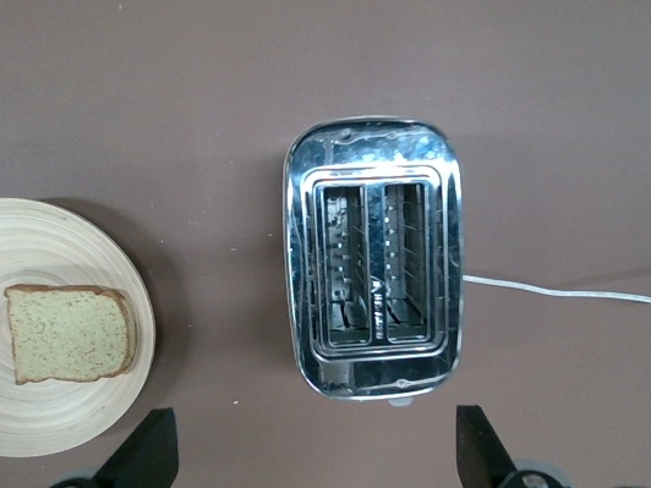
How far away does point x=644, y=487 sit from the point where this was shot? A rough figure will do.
0.64 meters

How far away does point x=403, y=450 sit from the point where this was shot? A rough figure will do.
0.62 meters

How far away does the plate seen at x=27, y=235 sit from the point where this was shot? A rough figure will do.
0.55 meters

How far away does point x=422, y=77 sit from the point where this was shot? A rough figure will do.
0.57 meters

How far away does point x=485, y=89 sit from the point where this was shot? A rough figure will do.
0.57 meters

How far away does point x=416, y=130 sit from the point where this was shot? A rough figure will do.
0.40 meters

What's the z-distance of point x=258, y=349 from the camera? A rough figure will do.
0.60 meters

